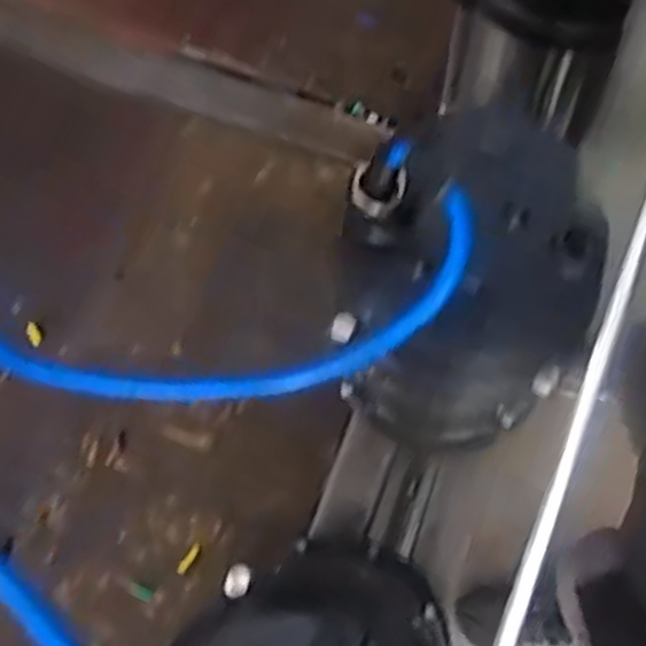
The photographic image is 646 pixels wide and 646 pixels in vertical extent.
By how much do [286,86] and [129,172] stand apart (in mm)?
130

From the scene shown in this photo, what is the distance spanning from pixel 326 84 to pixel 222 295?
0.578 feet

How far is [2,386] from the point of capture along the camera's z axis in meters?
0.612

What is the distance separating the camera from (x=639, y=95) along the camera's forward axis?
0.656ft

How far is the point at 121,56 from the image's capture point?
0.656m

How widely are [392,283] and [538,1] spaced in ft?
0.573

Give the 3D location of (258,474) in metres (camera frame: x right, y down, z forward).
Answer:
(-0.040, 0.097, 0.584)

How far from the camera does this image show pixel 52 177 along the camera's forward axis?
2.030 ft

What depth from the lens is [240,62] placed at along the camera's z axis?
0.653m

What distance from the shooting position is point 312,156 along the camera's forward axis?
630mm

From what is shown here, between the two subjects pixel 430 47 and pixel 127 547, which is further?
pixel 430 47

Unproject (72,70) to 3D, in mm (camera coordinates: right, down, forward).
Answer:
(-182, -186, 651)

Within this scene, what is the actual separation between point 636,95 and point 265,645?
0.762 ft

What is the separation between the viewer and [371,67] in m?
0.647

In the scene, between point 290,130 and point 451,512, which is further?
point 290,130

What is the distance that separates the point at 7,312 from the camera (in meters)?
0.616

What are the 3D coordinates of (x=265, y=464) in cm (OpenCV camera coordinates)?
(-3.6, 9.0, 58.6)

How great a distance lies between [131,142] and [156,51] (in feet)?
0.264

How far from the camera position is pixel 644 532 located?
0.467 metres

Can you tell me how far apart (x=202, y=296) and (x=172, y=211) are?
2.54 inches
